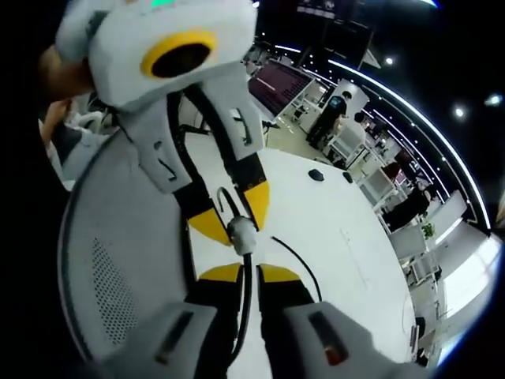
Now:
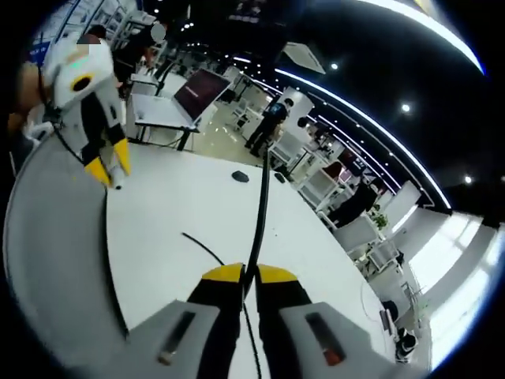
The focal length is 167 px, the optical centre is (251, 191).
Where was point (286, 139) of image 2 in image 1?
[346, 134]
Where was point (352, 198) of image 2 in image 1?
[405, 202]
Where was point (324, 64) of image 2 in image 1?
[379, 58]
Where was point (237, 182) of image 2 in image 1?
[314, 181]
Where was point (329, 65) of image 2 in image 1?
[384, 60]
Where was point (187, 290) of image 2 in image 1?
hidden
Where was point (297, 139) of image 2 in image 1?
[356, 135]
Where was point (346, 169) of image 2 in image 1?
[402, 170]
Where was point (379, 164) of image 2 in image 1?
[431, 168]
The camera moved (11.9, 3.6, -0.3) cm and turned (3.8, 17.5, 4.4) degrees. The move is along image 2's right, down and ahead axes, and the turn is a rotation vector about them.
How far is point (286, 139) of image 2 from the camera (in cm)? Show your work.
Match in image 1: (346, 134)
Lens distortion: too large to triangulate
Estimated depth ≈ 290.0 cm
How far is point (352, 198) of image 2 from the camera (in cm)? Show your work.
Match in image 1: (405, 202)
Lens distortion: too large to triangulate
Estimated depth ≈ 235.5 cm
